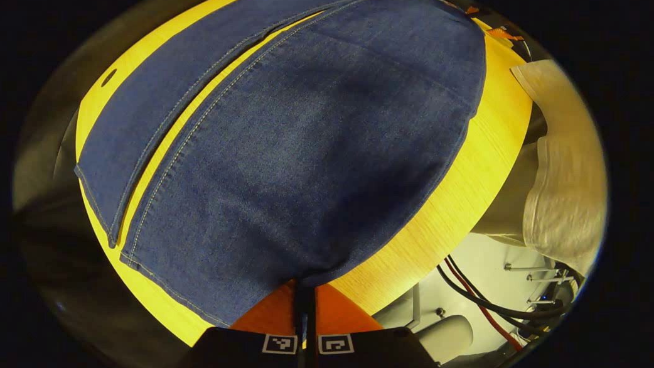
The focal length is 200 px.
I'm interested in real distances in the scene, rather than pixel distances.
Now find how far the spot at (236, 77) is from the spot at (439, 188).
roughly 155 millimeters
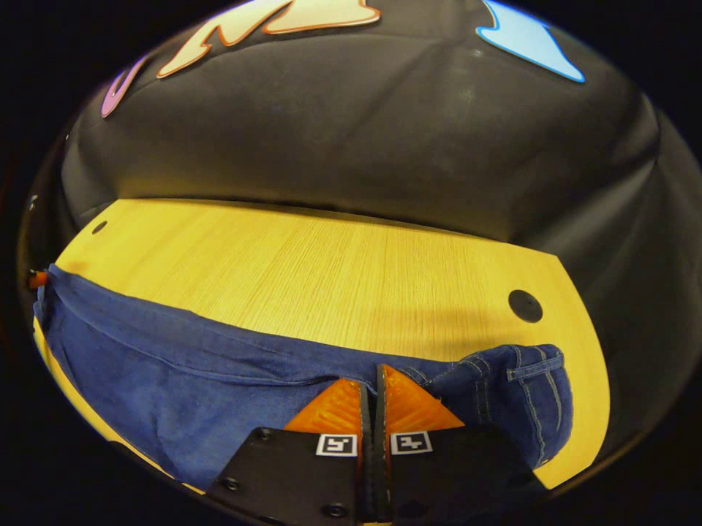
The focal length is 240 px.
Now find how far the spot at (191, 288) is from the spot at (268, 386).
roughly 142 millimeters
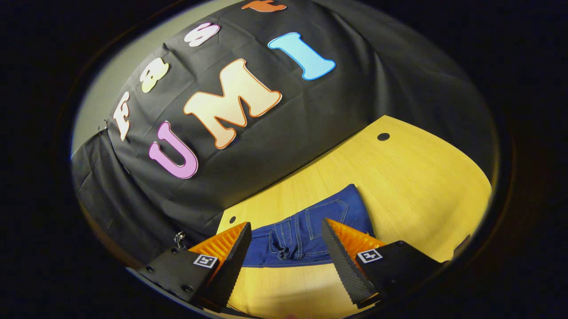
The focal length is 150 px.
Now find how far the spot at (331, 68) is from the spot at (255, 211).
roughly 784 millimeters
